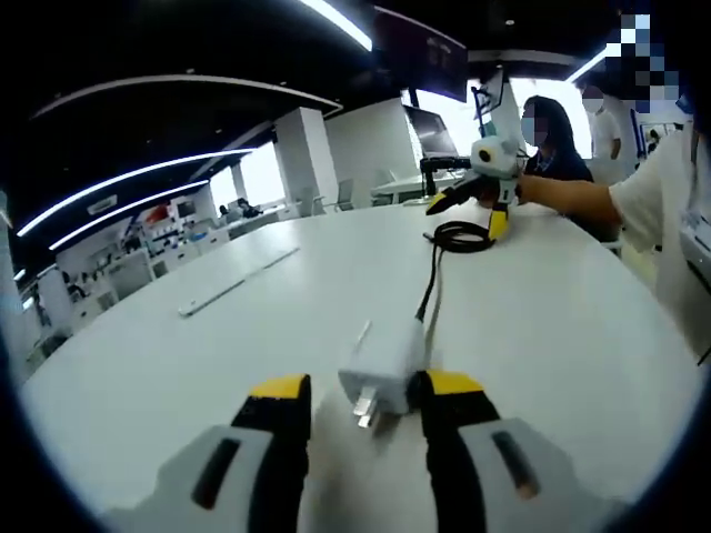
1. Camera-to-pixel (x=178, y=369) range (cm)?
16.4 cm.
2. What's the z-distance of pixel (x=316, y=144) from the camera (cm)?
404.4 cm.
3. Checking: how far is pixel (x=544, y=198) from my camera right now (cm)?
32.8 cm.
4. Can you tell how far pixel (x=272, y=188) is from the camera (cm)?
564.0 cm.
